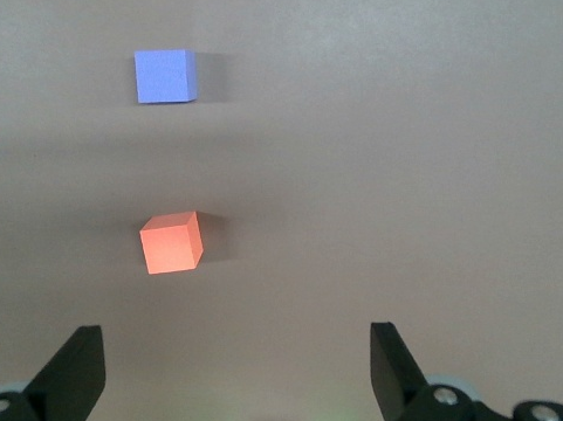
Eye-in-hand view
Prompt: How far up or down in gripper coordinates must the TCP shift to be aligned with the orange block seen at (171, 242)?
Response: 8.3 cm down

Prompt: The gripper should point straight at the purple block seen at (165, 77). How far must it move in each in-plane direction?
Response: 10.4 cm to the left, 12.0 cm up

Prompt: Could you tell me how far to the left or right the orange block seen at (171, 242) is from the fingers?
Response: 10.7 cm to the left

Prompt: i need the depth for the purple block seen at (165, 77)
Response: 52.6 cm

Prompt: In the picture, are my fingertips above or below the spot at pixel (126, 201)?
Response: below

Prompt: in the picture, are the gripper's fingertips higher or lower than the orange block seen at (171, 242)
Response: lower

